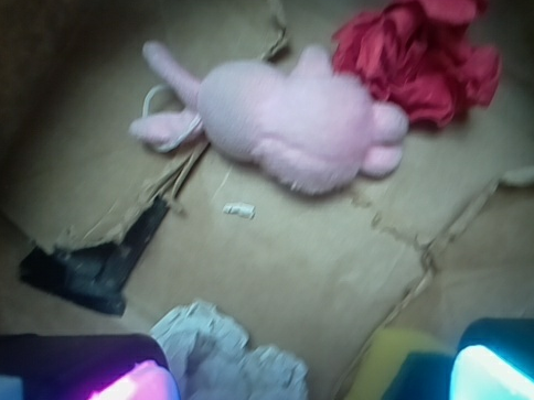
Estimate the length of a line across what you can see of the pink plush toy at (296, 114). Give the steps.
Physical size ≈ 9.6 cm
Endpoints: (158, 74), (402, 146)
Size in the image = √((402 - 158)² + (146 - 74)²) = 254 px
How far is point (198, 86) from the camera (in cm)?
12.9
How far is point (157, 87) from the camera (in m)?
0.148
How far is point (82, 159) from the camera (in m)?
0.159
